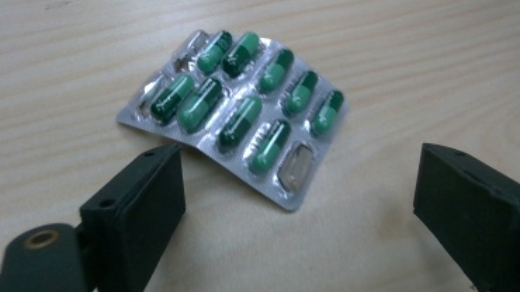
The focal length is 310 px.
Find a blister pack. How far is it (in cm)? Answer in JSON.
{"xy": [235, 98], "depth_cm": 10.8}
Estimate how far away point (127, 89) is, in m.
0.127
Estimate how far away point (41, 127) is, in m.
0.116
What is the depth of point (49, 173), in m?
0.107
